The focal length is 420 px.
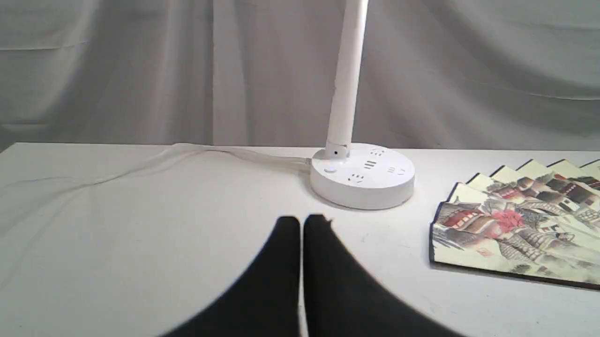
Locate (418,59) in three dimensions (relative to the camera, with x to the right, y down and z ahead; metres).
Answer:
(0.433, -0.339, 1.552)

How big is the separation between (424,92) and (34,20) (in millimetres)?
1390

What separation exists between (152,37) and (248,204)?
1.09 m

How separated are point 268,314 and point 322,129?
1.48 metres

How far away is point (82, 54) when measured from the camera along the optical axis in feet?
4.80

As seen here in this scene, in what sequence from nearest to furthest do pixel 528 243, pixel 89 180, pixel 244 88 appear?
pixel 528 243 → pixel 89 180 → pixel 244 88

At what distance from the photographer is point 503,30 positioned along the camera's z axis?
1.52m

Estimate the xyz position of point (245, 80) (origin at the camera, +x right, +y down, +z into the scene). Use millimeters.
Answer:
(-192, -250, 1481)

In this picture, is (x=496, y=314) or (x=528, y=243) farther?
(x=528, y=243)

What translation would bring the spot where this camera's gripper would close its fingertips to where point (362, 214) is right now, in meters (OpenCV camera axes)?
(0.076, 0.046, 0.409)

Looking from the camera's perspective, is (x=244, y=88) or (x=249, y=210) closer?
(x=249, y=210)

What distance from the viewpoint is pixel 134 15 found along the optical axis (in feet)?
4.64

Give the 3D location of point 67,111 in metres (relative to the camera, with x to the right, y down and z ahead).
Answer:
(-0.842, -0.148, 1.537)

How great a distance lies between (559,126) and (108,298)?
5.690 feet

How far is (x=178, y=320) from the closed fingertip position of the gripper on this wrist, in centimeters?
29.0

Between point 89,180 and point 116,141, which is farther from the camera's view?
point 116,141

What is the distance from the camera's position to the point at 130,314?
14.54 inches

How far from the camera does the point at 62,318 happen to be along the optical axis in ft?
1.19

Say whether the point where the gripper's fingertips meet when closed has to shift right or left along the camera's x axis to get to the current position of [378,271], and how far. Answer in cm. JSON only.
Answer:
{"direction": "right", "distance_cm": 7.8}

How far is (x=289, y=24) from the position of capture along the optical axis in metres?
1.43

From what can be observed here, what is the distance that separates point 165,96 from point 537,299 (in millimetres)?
1341

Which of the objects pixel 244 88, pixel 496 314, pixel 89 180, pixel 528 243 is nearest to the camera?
pixel 496 314

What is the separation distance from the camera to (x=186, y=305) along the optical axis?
38.2 cm

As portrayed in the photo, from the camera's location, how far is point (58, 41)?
145.4cm

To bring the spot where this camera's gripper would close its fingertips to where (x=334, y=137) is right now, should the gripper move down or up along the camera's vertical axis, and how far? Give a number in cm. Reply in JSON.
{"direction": "up", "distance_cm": 5.2}

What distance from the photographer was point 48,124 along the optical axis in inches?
61.44

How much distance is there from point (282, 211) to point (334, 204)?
69mm
